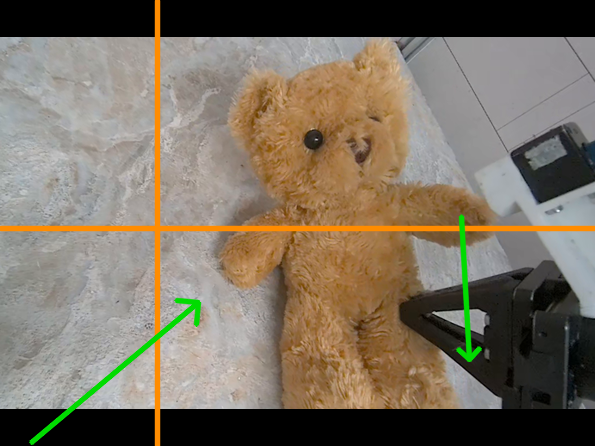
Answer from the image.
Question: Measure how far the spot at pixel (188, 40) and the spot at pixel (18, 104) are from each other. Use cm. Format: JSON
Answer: {"answer_cm": 21}

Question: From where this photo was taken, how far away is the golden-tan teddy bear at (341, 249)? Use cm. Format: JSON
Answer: {"answer_cm": 33}

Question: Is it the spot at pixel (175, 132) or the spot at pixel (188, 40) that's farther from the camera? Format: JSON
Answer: {"answer": "spot at pixel (188, 40)"}

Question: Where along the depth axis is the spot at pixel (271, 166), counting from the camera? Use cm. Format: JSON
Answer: {"answer_cm": 33}

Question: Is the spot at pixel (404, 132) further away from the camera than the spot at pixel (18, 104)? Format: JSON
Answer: {"answer": true}

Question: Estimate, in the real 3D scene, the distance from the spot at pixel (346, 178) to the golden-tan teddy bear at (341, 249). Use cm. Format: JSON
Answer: {"answer_cm": 5}

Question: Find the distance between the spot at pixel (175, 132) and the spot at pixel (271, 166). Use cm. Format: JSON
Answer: {"answer_cm": 10}

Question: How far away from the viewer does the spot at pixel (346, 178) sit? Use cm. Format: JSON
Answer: {"answer_cm": 32}

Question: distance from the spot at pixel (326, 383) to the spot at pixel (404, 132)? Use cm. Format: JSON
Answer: {"answer_cm": 20}

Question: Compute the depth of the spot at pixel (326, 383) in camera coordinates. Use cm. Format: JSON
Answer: {"answer_cm": 28}

